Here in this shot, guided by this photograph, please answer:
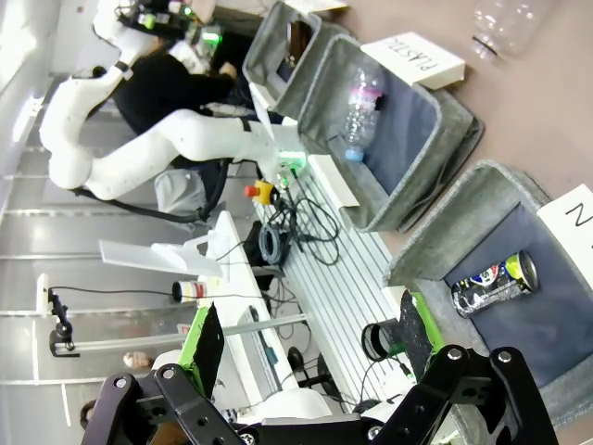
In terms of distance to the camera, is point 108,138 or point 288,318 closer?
point 288,318

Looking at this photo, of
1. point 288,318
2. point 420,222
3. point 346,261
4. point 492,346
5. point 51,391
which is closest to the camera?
point 492,346

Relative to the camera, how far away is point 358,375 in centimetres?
82.4

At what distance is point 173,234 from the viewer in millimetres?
3492

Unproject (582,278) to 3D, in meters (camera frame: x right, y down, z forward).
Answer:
(0.324, 0.056, 0.282)

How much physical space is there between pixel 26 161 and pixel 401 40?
13.710ft

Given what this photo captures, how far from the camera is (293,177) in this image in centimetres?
101.9

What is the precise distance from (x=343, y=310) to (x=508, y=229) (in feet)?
1.856

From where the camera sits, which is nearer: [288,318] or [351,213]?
[351,213]

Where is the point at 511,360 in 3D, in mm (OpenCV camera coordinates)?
(70, 42, 88)

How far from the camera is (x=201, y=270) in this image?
105.8 cm

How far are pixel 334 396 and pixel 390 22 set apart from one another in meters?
0.968

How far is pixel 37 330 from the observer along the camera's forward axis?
1.963 meters

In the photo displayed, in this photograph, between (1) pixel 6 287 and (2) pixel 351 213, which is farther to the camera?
(1) pixel 6 287

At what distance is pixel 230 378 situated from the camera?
1.104m

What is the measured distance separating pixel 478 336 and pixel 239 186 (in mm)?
2351

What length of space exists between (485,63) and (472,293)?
0.316 metres

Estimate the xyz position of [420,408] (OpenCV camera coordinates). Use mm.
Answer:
(32, 46, 75)

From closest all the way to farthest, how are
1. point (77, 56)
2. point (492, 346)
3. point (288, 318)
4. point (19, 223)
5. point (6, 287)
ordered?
point (492, 346), point (288, 318), point (6, 287), point (19, 223), point (77, 56)

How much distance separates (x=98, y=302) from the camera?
251.6 centimetres

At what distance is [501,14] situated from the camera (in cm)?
34.4

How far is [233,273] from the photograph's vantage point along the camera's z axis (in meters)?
1.166

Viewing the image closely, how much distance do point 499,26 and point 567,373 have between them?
46.0 cm
